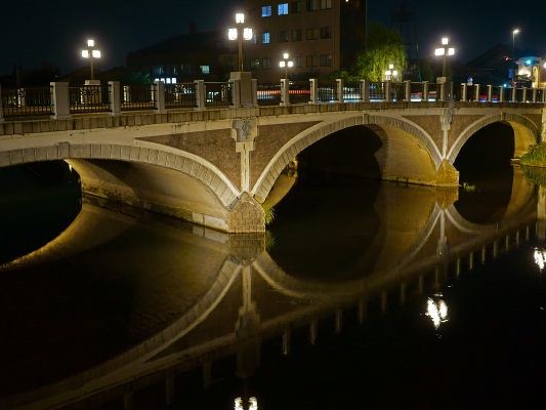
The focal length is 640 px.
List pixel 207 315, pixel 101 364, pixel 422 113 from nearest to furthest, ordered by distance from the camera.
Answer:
pixel 101 364, pixel 207 315, pixel 422 113

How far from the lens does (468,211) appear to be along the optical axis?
30647mm

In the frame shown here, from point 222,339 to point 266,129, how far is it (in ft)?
35.7

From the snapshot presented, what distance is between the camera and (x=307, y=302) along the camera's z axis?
17978mm

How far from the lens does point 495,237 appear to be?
85.3 feet

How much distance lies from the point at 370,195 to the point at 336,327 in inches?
724

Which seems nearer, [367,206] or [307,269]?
[307,269]

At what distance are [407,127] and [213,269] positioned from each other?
15191mm

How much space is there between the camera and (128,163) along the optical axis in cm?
2623

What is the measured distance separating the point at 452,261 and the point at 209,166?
922 centimetres

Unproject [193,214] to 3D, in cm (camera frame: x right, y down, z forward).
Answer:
(-328, 40, 2613)

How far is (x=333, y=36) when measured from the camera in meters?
60.6

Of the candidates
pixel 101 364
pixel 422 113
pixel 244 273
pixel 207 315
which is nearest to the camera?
pixel 101 364

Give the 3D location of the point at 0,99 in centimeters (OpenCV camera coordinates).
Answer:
(-725, -279, 1691)

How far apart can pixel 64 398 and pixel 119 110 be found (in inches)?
398

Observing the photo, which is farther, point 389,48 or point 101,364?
point 389,48

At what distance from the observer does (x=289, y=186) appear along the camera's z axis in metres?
37.5

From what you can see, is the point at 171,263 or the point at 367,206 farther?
the point at 367,206

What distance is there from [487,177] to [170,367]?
31.8 meters

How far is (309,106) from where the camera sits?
25952 mm

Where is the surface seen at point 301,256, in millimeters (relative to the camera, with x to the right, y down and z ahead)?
(1007, 1818, 22416)

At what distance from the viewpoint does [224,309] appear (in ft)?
58.2

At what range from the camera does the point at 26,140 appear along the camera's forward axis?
1763 centimetres
